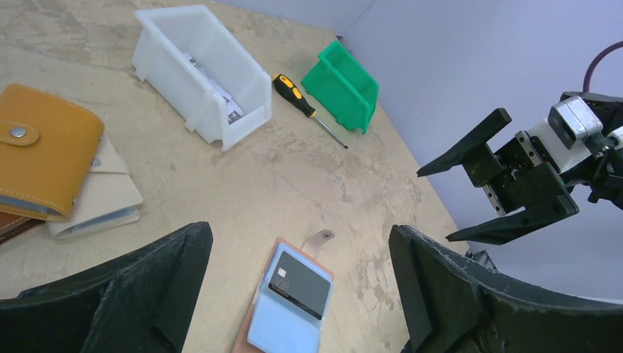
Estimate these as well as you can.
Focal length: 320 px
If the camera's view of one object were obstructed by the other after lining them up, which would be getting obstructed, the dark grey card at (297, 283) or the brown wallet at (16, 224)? the dark grey card
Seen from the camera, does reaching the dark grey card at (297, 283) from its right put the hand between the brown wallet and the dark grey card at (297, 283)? no
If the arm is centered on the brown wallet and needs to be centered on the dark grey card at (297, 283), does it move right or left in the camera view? right
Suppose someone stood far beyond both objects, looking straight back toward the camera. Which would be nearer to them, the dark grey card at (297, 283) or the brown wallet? the dark grey card
